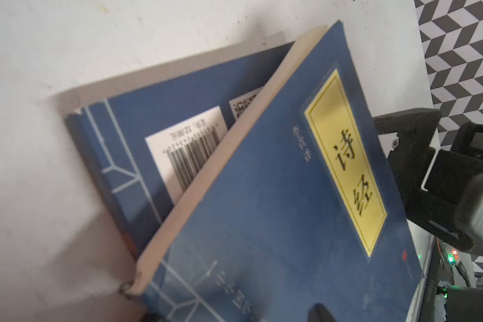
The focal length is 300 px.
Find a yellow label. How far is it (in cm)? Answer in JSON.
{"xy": [329, 115], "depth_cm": 14.2}
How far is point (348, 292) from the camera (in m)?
0.144
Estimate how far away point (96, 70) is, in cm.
9.6
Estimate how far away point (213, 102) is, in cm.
11.8
